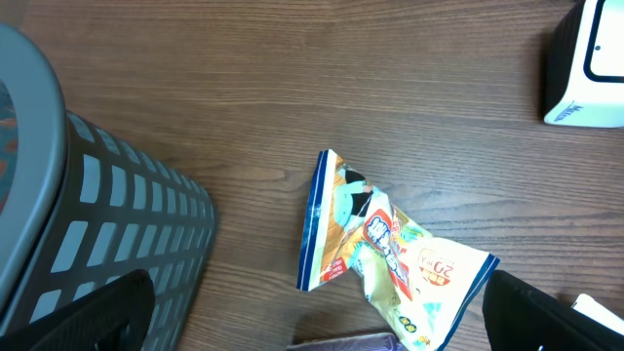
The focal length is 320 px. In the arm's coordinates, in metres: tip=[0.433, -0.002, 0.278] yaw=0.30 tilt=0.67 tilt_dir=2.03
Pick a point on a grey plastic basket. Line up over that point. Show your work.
Grey plastic basket: at (107, 215)
Going straight down, the gripper lands at: (339, 257)
Gap right in the picture ≈ -0.130 m
Gap up in the picture ≈ 0.027 m
Picture right, in the arm's axes = (cos(yaw), sin(yaw)) = (cos(0.30), sin(0.30)) = (0.955, 0.296)
Picture up, in the arm's axes = (-sin(yaw), cos(yaw)) = (-0.296, 0.955)
Move = gap right × picture right + gap up × picture up = -0.130 × (0.955, 0.296) + 0.027 × (-0.296, 0.955) = (-0.132, -0.013) m
Target = tip + move = (0.433, -0.002) + (-0.132, -0.013) = (0.301, -0.015) m
Length of the move = √((-0.132)² + (-0.013)²) = 0.133 m
Lined up already (within 0.02 m)? 0.133 ≥ 0.02, so no
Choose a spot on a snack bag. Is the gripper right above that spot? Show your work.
Snack bag: at (425, 273)
Going straight down, the gripper lands at: (339, 257)
Gap right in the picture ≈ 0.084 m
Gap up in the picture ≈ -0.016 m
Picture right, in the arm's axes = (cos(yaw), sin(yaw)) = (cos(0.30), sin(0.30)) = (0.955, 0.296)
Picture up, in the arm's axes = (-sin(yaw), cos(yaw)) = (-0.296, 0.955)
Move = gap right × picture right + gap up × picture up = 0.084 × (0.955, 0.296) + (-0.016) × (-0.296, 0.955) = (0.085, 0.010) m
Target = tip + move = (0.433, -0.002) + (0.085, 0.010) = (0.518, 0.008) m
Length of the move = √(0.085² + 0.010²) = 0.086 m
Lined up (within 0.02 m)? 0.086 ≥ 0.02, so no
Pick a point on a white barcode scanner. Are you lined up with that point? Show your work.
White barcode scanner: at (583, 102)
Going straight down, the gripper lands at: (339, 257)
Gap right in the picture ≈ 0.237 m
Gap up in the picture ≈ 0.150 m
Picture right, in the arm's axes = (cos(yaw), sin(yaw)) = (cos(0.30), sin(0.30)) = (0.955, 0.296)
Picture up, in the arm's axes = (-sin(yaw), cos(yaw)) = (-0.296, 0.955)
Move = gap right × picture right + gap up × picture up = 0.237 × (0.955, 0.296) + 0.150 × (-0.296, 0.955) = (0.182, 0.213) m
Target = tip + move = (0.433, -0.002) + (0.182, 0.213) = (0.615, 0.211) m
Length of the move = √(0.182² + 0.213²) = 0.280 m
Lined up (within 0.02 m)? 0.280 ≥ 0.02, so no
